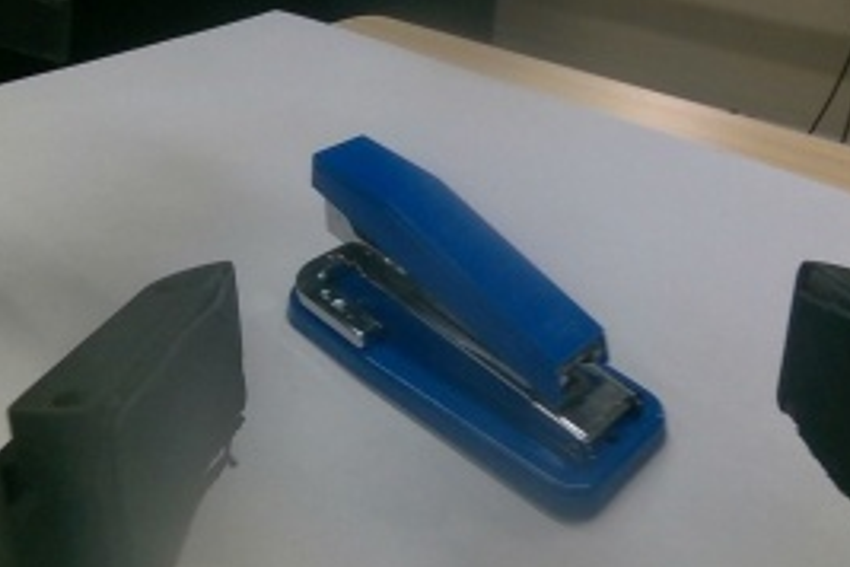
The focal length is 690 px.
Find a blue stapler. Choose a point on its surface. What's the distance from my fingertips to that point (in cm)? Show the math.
Where the fingertips would meet: at (502, 306), depth ≈ 11.2 cm
Blue stapler: at (431, 310), depth ≈ 21.6 cm
Ahead = object depth − fingertip depth = 21.6 − 11.2 = 10.4 cm
Right of the fingertips ≈ -1.4 cm
Down from the fingertips ≈ 0.9 cm
Straight-line distance = √(ahead² + right² + down²) = √(10.4² + (-1.4)² + 0.9²) = 10.5 cm
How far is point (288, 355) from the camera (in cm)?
23.6
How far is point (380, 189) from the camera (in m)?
0.22
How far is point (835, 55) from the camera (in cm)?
125.1
